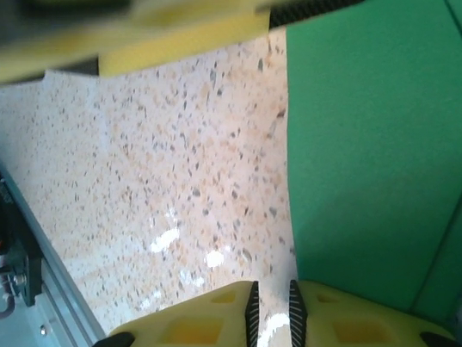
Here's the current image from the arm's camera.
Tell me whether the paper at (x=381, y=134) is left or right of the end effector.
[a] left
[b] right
[b] right
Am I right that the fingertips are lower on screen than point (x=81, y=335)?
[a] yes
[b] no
[b] no
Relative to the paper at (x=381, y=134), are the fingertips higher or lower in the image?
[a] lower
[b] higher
[a] lower
